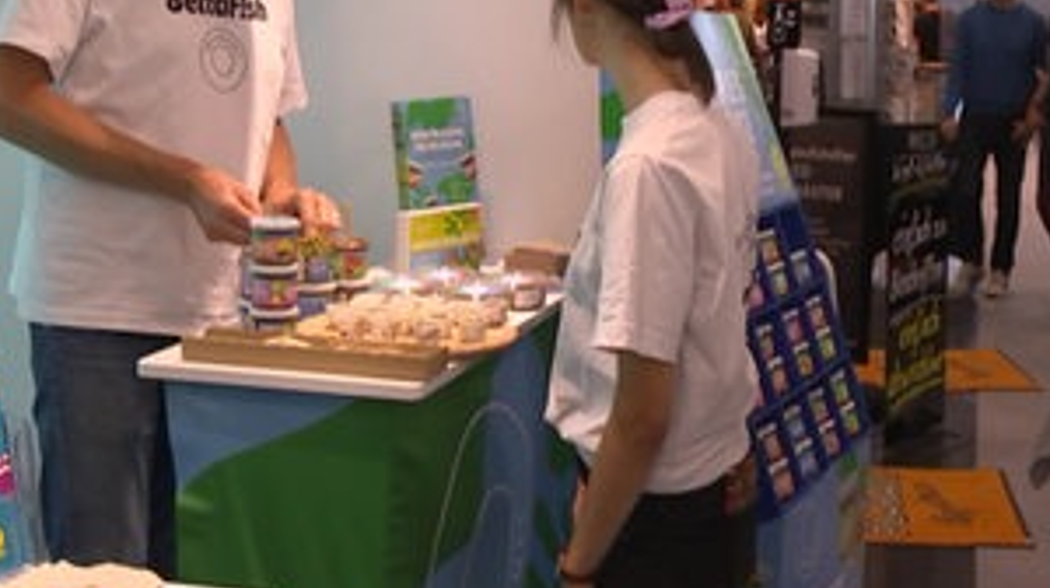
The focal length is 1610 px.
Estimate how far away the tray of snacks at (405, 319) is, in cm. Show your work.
Edges: (299, 322), (514, 337)
Actual size: about 31.5 cm
Size in pixels = sqrt((514 - 299)^2 + (337 - 322)^2) = 216 px
Distance from the camera = focal length * actual size / size in pixels = 1610 * 31.5 / 216 = 234.8 cm
